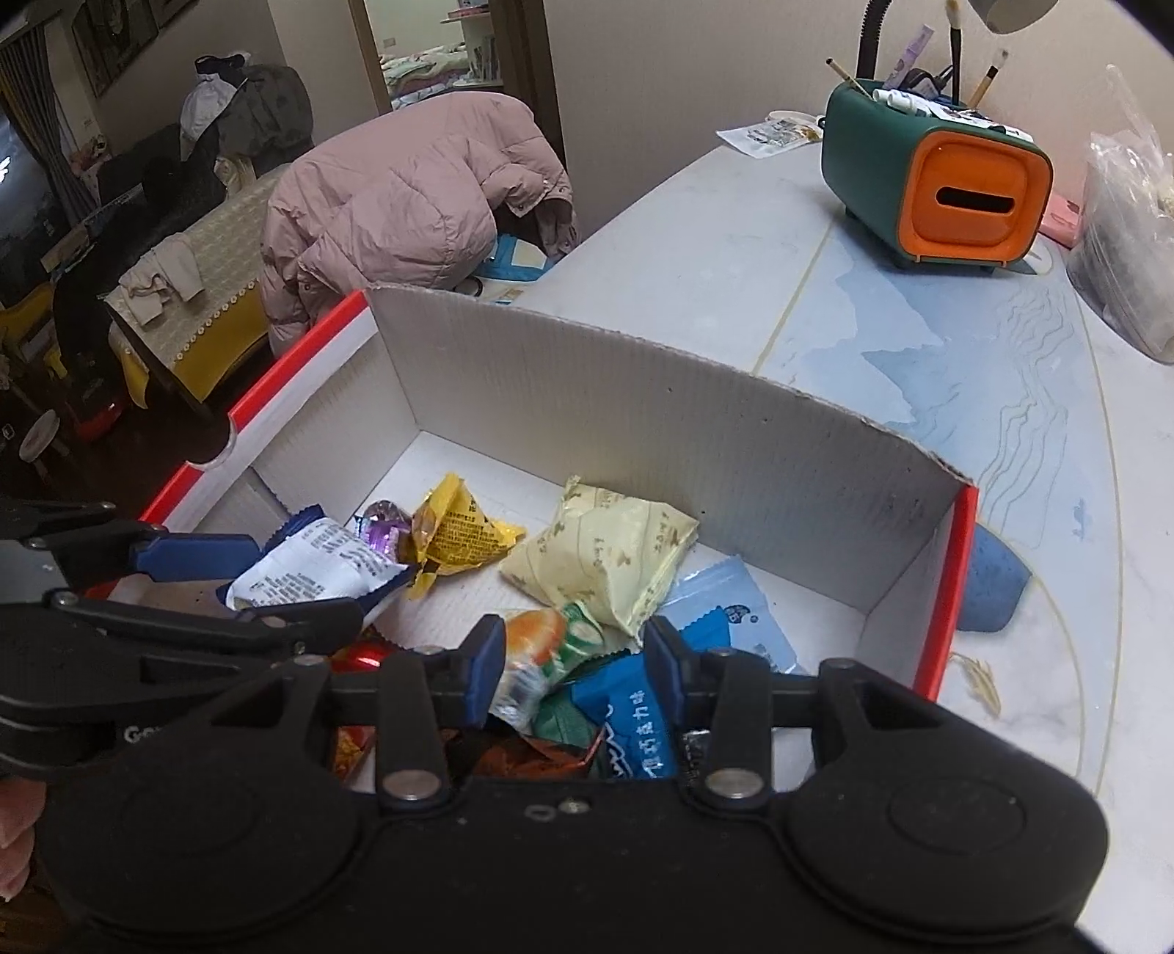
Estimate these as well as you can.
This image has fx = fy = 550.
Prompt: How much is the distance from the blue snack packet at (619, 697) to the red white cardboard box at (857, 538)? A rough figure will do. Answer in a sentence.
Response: The vector from the blue snack packet at (619, 697) to the red white cardboard box at (857, 538) has a length of 0.11 m.

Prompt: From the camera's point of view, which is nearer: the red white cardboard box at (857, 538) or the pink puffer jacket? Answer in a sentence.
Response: Between the pink puffer jacket and the red white cardboard box at (857, 538), the nearer to the camera turns out to be the red white cardboard box.

